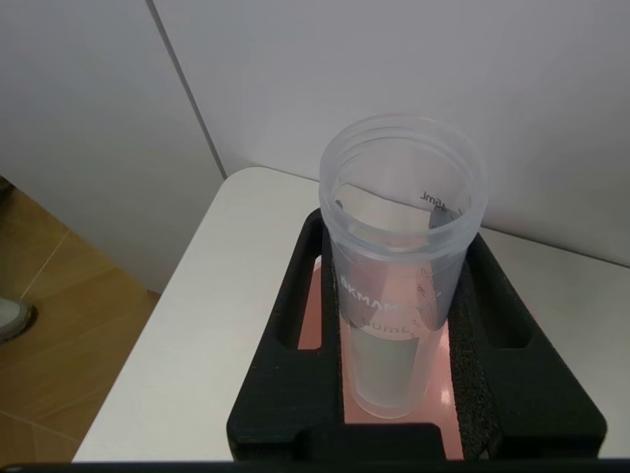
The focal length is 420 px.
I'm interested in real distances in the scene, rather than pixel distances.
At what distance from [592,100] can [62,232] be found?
1.325 metres

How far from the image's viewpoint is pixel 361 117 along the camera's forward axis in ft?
0.849

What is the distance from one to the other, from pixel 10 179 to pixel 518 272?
0.678 metres

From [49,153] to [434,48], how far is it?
452 mm

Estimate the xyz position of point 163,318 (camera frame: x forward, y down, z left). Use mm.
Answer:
(306, 57, 105)

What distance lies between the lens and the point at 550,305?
0.288 meters

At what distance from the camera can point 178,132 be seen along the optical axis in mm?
347

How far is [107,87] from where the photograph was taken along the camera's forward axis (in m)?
0.323

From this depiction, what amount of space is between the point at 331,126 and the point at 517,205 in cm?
13.8

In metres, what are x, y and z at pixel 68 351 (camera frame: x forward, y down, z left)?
(1.073, 0.277, 0.590)

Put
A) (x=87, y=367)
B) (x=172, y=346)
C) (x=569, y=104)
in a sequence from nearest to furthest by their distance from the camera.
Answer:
(x=569, y=104)
(x=172, y=346)
(x=87, y=367)

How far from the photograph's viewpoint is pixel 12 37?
1.011 feet

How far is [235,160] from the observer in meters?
0.358

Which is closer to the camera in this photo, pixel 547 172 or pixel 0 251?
pixel 547 172

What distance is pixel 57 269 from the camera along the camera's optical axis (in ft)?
3.855

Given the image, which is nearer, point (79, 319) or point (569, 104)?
point (569, 104)

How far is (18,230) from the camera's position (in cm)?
124.4

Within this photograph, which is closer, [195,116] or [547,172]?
[547,172]

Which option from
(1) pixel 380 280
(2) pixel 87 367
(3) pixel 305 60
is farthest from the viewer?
(2) pixel 87 367

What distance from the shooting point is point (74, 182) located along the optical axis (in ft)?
1.797

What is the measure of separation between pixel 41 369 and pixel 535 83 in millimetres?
1209

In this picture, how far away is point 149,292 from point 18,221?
0.464m

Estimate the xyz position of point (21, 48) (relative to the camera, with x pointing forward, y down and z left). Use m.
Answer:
(0.316, -0.133, 0.207)
